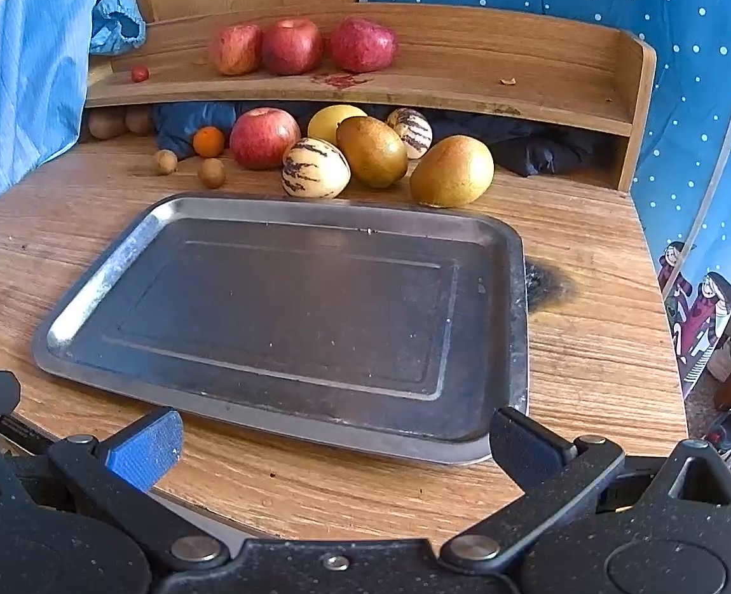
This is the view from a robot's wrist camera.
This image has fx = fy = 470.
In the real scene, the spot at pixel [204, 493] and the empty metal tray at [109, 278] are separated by 19.9 centimeters, point to point.
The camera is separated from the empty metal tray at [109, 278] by 32.3 centimeters.
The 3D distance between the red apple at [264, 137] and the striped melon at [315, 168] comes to 9.1 centimeters.
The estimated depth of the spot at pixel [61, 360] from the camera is 25.1 centimeters.
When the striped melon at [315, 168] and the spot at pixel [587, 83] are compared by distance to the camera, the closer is the striped melon at [315, 168].
